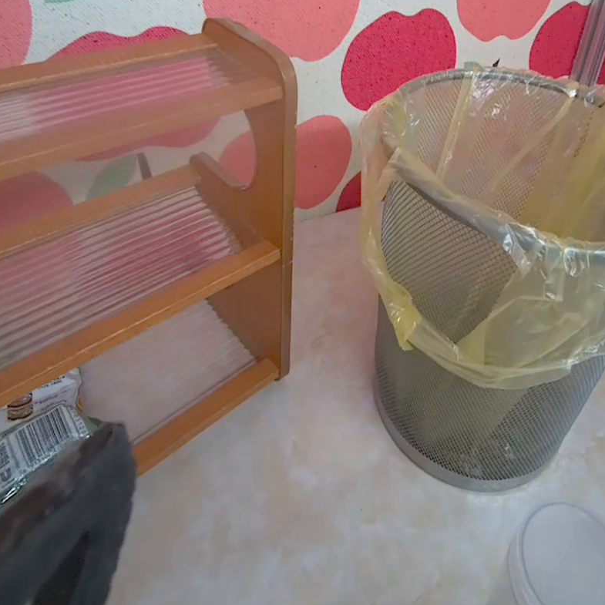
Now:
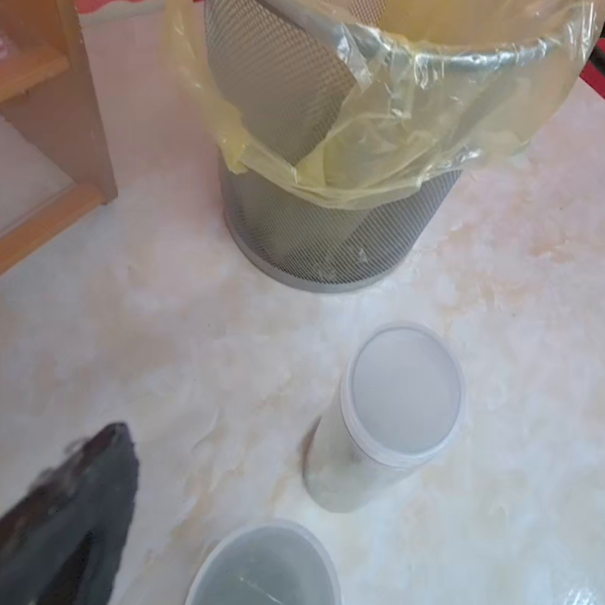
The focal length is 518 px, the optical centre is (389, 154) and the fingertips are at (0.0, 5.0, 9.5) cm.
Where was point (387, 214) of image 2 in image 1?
[537, 403]
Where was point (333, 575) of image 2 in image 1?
out of view
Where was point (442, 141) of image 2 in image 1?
[590, 324]
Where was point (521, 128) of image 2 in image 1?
out of view
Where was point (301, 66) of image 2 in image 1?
[466, 258]
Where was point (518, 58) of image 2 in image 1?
out of view
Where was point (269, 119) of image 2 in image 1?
[433, 302]
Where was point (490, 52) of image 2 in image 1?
out of view
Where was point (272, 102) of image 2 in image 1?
[437, 289]
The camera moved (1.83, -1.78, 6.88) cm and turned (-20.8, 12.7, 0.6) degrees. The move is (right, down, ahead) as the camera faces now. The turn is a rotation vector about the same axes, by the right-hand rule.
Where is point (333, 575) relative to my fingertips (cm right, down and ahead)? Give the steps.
Match in image 1: out of view, so can't triangulate
Estimated depth ~ 22.3 cm
Right of the camera ~ -2.4 cm
Down from the camera ~ 17.0 cm
From the fingertips = (right, down, depth) - fingertips = (-2.4, 17.0, 22.3) - (0.0, 5.0, 9.5) = (-2.4, 12.0, 12.8) cm
Would closing now pinch that exact spot? no
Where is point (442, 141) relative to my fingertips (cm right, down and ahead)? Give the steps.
Match in image 1: (590, 324)
Lens distortion: small
Corrected for the turn = (590, 324) rotated by (20.8, -12.7, -0.6) degrees = (460, 124)
Parallax in x = 460 - 442 = 18 px
Pixels from centre = 460 - 389 = 71 px
Depth = (focal length * move right - pixels from centre * move ahead) / parallax = (518 * 1.83 - 71 * 6.88) / 18 = (947.94 - 488.48) / 18 = 459.46 / 18 = 25.5 cm
Right of the camera = (x - centre x) * depth / focal length = (442 - 389) * 25.5 / 518 = 2.6 cm
Down from the camera = (y - centre y) * depth / focal length = (141 - 154) * 25.5 / 518 = -0.6 cm
From the fingertips = (right, down, depth) - fingertips = (2.6, -0.6, 25.5) - (0.0, 5.0, 9.5) = (2.6, -5.6, 16.0) cm
Would closing now pinch that exact spot? no
